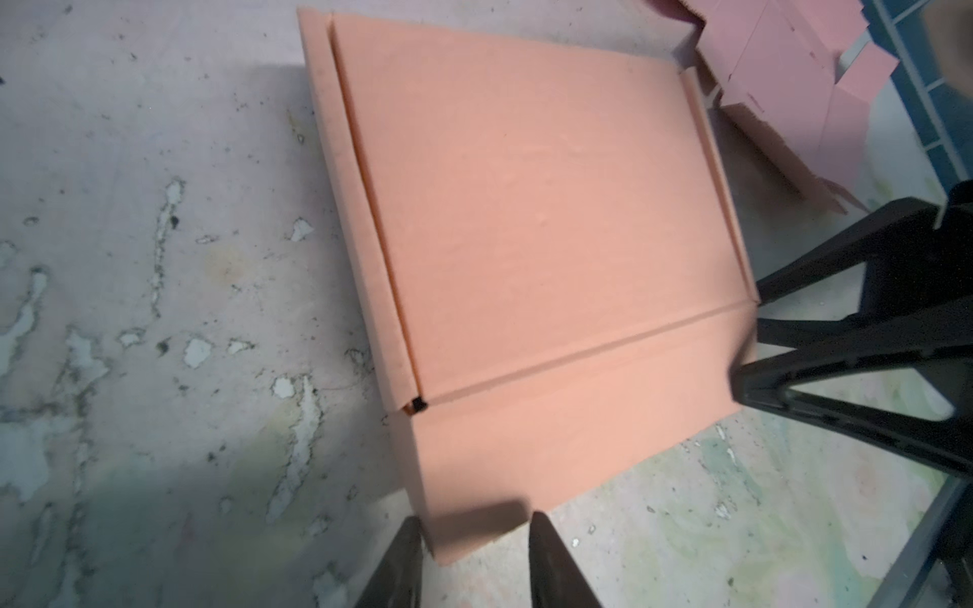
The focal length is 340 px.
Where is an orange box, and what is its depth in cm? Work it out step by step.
Location: (555, 281)
Edges: (495, 36), (601, 482)
Span in the image = sqrt((601 - 495)**2 + (482 - 36)**2) = 458 px
Physical span ~ 14.3 cm
Depth = focal length * physical span / span in the image = 340 * 14.3 / 458 = 10.6 cm
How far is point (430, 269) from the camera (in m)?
0.092
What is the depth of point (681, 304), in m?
0.127
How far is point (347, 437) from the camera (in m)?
0.113
